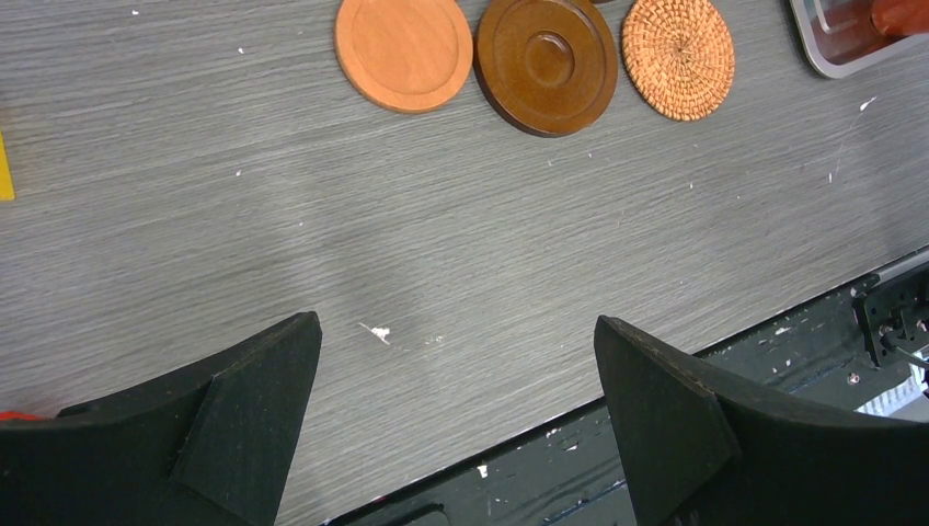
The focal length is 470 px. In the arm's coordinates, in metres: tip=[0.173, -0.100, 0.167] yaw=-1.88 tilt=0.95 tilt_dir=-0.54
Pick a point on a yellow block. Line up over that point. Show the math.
Yellow block: pixel (8, 194)
Spot straight below the gripper: (382, 303)
Offset right in the image ≈ -0.192 m
Offset up in the image ≈ 0.057 m
Image right, in the arm's axes = (cos(yaw), sin(yaw)) = (cos(-1.88), sin(-1.88)) = (-0.304, -0.953)
Image up, in the arm's axes = (-sin(yaw), cos(yaw)) = (0.953, -0.304)
Move = offset right × image right + offset up × image up = -0.192 × (-0.304, -0.953) + 0.057 × (0.953, -0.304) = (0.113, 0.166) m
New position = tip + move = (0.173, -0.100) + (0.113, 0.166) = (0.286, 0.066) m
Distance to move = √(0.113² + 0.166²) = 0.201 m
Already lined up (within 0.02 m)? 0.201 ≥ 0.02, so no
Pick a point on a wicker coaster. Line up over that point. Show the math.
Wicker coaster: pixel (678, 52)
Spot straight below the gripper: (382, 303)
Offset right in the image ≈ 0.230 m
Offset up in the image ≈ 0.195 m
Image right, in the arm's axes = (cos(yaw), sin(yaw)) = (cos(-1.88), sin(-1.88)) = (-0.304, -0.953)
Image up, in the arm's axes = (-sin(yaw), cos(yaw)) = (0.953, -0.304)
Move = offset right × image right + offset up × image up = 0.230 × (-0.304, -0.953) + 0.195 × (0.953, -0.304) = (0.116, -0.278) m
New position = tip + move = (0.173, -0.100) + (0.116, -0.278) = (0.289, -0.378) m
Distance to move = √(0.116² + (-0.278)²) = 0.301 m
Already lined up (within 0.02 m)? 0.301 ≥ 0.02, so no
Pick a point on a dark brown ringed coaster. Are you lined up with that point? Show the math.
Dark brown ringed coaster: pixel (547, 63)
Spot straight below the gripper: (382, 303)
Offset right in the image ≈ 0.113 m
Offset up in the image ≈ 0.168 m
Image right, in the arm's axes = (cos(yaw), sin(yaw)) = (cos(-1.88), sin(-1.88)) = (-0.304, -0.953)
Image up, in the arm's axes = (-sin(yaw), cos(yaw)) = (0.953, -0.304)
Move = offset right × image right + offset up × image up = 0.113 × (-0.304, -0.953) + 0.168 × (0.953, -0.304) = (0.126, -0.159) m
New position = tip + move = (0.173, -0.100) + (0.126, -0.159) = (0.299, -0.259) m
Distance to move = √(0.126² + (-0.159)²) = 0.203 m
Lined up (within 0.02 m)? 0.203 ≥ 0.02, so no
